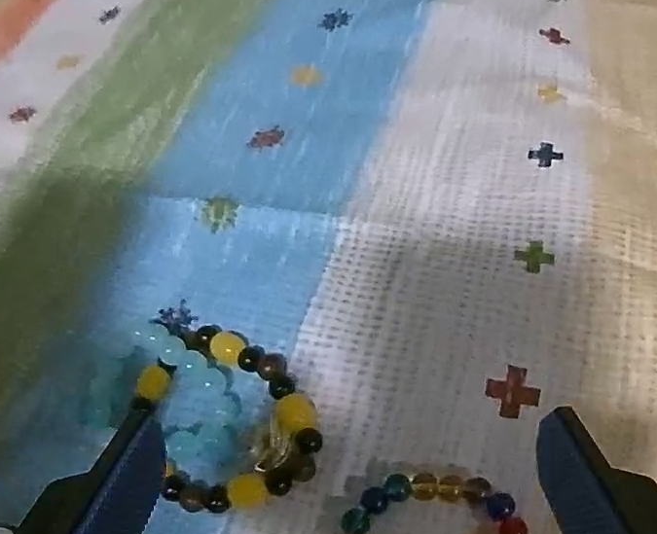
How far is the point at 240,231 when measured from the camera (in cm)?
27.3

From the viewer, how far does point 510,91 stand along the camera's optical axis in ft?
0.988

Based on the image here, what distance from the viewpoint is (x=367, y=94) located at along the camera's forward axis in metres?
0.318

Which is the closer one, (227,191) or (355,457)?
(355,457)

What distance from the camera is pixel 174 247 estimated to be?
0.903 ft

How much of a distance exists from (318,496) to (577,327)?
116 mm

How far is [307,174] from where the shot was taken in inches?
11.31

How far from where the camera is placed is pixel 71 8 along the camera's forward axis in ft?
1.484

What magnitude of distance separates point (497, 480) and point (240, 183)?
0.183 metres

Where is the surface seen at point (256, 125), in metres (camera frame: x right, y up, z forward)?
(-0.039, 0.076, 0.318)

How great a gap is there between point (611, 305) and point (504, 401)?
0.197 feet

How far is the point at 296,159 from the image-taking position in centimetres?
29.6

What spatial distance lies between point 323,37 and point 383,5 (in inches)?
2.02

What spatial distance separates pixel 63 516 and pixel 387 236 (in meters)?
0.195

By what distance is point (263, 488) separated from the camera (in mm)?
199

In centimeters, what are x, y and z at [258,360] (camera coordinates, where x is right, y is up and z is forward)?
(-2.7, -3.6, 23.0)

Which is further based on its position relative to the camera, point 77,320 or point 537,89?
point 537,89

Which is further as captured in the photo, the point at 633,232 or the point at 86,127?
the point at 86,127

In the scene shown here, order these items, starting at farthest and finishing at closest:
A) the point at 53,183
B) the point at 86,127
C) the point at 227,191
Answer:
the point at 86,127, the point at 53,183, the point at 227,191

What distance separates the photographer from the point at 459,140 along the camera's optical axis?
0.285 meters

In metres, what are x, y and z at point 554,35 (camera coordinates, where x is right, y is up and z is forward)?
(0.137, 0.143, 0.331)

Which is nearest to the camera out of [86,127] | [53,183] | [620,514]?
[620,514]

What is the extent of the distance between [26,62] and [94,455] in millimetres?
335
